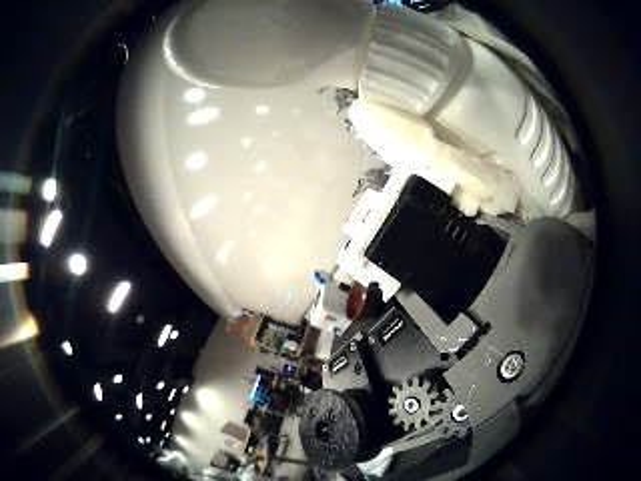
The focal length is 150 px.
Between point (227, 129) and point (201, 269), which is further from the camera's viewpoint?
point (201, 269)

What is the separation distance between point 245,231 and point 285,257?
0.316 metres

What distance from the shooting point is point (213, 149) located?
0.583 metres

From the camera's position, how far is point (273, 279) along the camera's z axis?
49.68 inches

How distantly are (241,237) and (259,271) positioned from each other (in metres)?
0.387

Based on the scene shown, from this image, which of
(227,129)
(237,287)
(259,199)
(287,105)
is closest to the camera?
(287,105)

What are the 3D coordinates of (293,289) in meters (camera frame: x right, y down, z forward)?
(-0.223, 0.459, 1.289)

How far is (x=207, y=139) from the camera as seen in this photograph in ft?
1.802

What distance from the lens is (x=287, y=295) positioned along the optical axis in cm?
141.9

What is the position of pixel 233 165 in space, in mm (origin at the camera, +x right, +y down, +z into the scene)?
(-409, -346, 625)

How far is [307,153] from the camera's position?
526 mm

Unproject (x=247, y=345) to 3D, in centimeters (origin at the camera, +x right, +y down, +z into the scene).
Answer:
(-288.9, 438.1, 495.0)

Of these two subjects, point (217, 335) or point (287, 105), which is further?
point (217, 335)

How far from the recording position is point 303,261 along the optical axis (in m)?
0.972

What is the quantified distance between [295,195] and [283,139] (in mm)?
245

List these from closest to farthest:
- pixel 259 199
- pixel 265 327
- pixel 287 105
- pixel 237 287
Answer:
pixel 287 105
pixel 259 199
pixel 237 287
pixel 265 327

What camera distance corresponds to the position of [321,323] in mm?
694

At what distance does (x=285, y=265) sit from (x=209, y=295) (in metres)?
3.106

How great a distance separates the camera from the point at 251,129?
495mm

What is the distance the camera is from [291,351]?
1586 millimetres

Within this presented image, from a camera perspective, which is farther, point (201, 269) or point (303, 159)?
point (201, 269)

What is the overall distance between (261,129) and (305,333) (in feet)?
5.620

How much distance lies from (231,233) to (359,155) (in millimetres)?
959
